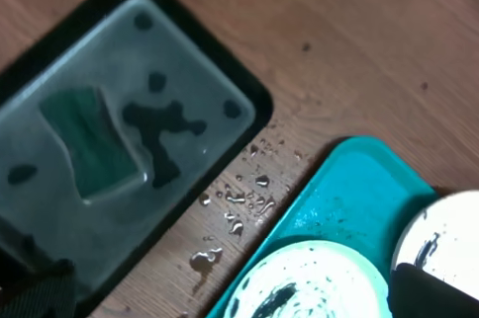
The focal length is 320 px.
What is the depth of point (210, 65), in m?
0.32
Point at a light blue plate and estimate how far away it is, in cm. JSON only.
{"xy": [307, 291], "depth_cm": 33.3}
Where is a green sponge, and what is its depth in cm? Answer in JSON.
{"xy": [92, 142], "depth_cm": 29.6}
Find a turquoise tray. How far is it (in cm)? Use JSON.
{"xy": [351, 183], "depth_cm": 35.4}
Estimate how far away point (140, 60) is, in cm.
31.0
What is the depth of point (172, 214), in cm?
30.7
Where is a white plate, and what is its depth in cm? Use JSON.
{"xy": [476, 243], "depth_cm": 36.6}
